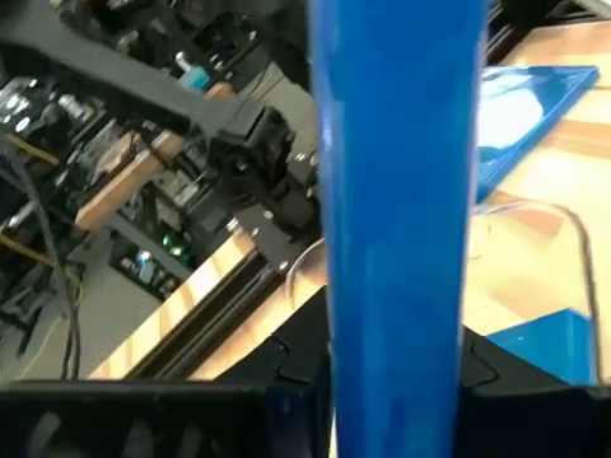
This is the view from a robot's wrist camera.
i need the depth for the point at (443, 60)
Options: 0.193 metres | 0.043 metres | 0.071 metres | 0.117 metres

0.043 metres

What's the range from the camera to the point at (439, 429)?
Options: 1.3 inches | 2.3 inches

2.3 inches

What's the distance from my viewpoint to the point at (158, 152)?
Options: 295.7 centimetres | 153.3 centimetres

153.3 centimetres

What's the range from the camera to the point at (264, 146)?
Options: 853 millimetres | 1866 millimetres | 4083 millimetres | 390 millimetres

390 millimetres

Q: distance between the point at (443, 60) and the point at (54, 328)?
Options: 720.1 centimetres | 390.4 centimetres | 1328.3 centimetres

390.4 centimetres

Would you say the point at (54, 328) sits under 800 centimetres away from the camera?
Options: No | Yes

Yes

